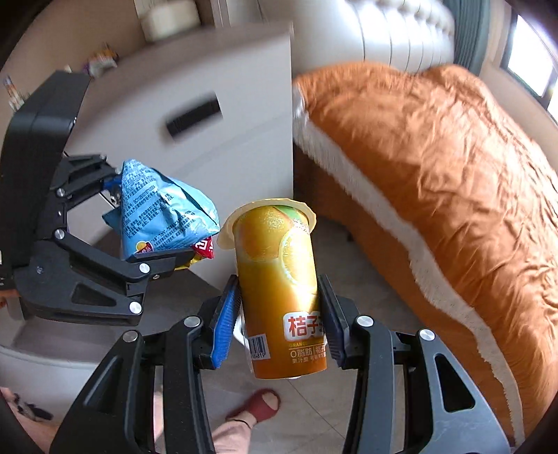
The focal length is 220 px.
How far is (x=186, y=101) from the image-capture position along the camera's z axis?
0.686 ft

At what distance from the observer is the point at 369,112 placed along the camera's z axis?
496mm

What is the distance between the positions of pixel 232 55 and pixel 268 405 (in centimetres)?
91.9

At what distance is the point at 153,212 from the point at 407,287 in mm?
691

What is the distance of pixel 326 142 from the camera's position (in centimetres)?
52.1

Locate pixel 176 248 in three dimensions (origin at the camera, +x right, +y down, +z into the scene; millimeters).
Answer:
(-73, 13, 140)

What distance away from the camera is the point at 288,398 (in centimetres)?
60.8

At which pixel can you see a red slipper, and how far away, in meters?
(258, 405), 0.572 meters

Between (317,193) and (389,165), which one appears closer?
(389,165)

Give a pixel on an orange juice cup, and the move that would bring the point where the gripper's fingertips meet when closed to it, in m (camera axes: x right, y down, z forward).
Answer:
(279,279), offset (-0.001, -0.013, -0.032)

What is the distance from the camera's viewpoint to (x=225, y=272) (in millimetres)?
637

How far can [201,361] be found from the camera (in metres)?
0.061

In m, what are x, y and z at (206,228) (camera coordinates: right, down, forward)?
(-0.052, -0.001, 0.148)

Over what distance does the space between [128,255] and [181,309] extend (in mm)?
801

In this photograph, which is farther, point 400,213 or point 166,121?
point 400,213

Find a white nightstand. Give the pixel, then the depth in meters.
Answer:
(209, 147), 0.288 meters

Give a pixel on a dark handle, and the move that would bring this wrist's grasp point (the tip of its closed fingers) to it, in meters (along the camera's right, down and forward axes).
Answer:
[194,116], offset (-0.110, -0.181, 0.104)

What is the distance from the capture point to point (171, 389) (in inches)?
1.63

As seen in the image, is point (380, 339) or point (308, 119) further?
point (308, 119)

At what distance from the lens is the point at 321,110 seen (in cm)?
51.7

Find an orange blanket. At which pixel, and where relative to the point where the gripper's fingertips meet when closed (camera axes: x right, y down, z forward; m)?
(435, 174), offset (0.367, -0.164, 0.261)

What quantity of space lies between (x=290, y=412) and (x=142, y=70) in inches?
38.06
